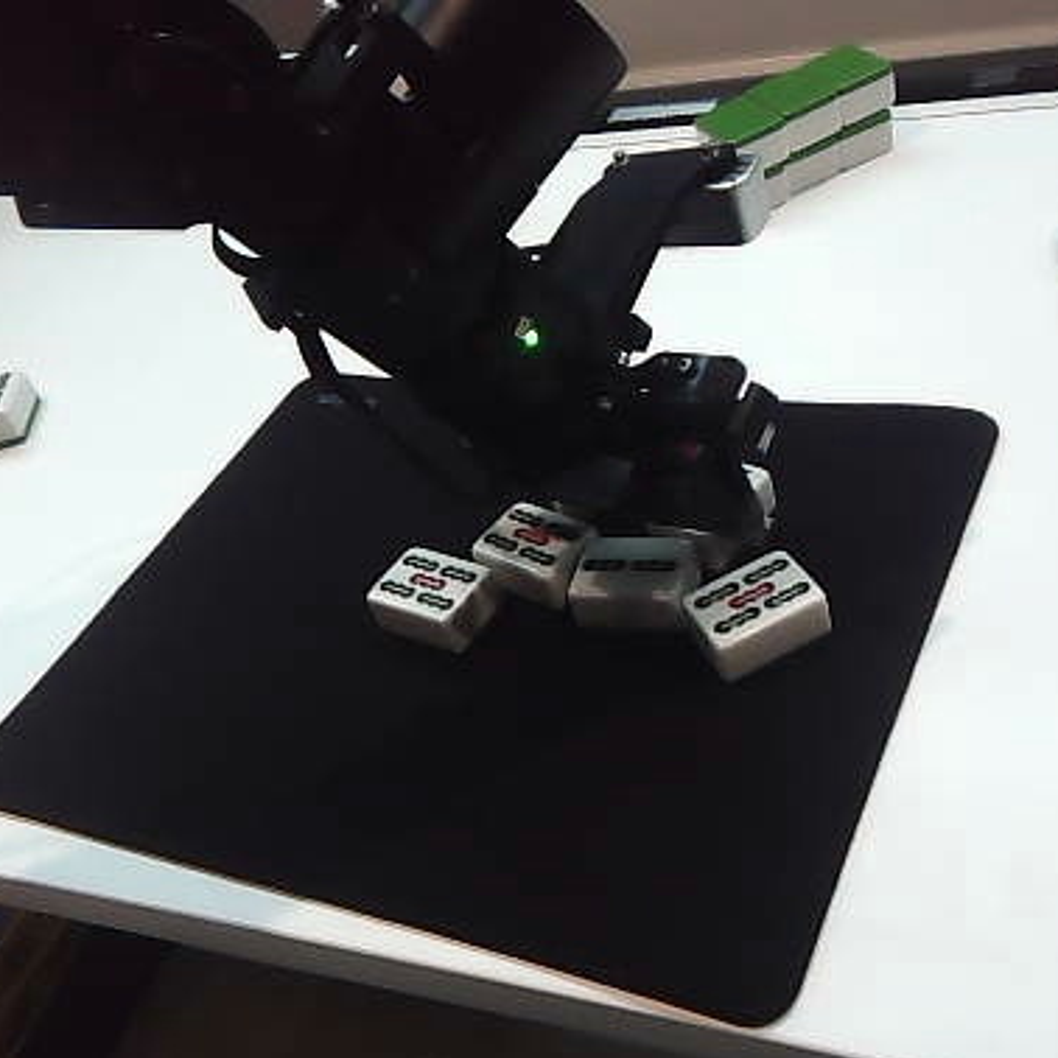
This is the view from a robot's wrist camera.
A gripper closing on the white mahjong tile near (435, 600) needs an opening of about 0.05 m.
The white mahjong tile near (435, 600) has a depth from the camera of 0.50 m.
